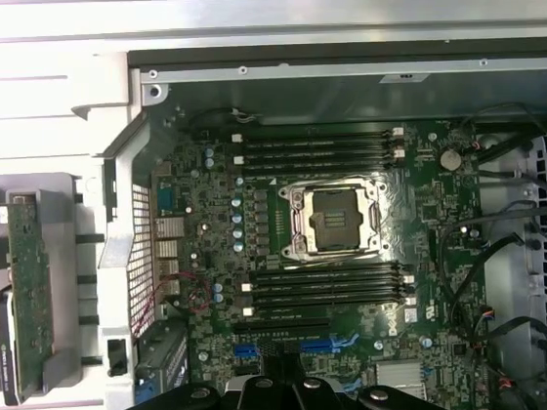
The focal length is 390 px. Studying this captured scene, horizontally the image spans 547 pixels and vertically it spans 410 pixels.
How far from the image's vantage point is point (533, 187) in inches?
15.15

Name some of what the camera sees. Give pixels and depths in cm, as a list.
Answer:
- processor socket (331,218): 36.1 cm

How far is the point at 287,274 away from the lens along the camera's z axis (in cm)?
35.8

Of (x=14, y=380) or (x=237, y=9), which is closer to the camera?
(x=14, y=380)

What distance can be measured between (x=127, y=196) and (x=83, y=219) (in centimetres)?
18.0

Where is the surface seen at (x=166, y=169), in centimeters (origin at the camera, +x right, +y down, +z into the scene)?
(-9.4, -3.1, 33.7)

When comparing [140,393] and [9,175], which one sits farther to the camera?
[9,175]

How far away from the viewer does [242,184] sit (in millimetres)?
358

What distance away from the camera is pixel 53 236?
1.170 ft

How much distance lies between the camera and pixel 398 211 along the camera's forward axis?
36.8cm

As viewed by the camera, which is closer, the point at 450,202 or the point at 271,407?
the point at 271,407

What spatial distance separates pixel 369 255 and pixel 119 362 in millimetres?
239

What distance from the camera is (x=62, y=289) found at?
0.36 metres

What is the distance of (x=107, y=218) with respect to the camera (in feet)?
0.73

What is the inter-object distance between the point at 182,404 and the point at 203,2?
0.39 meters

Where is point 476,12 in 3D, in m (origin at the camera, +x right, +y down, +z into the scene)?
(0.203, -0.194, 0.393)

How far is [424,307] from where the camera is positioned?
365mm

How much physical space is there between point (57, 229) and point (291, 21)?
1.007ft
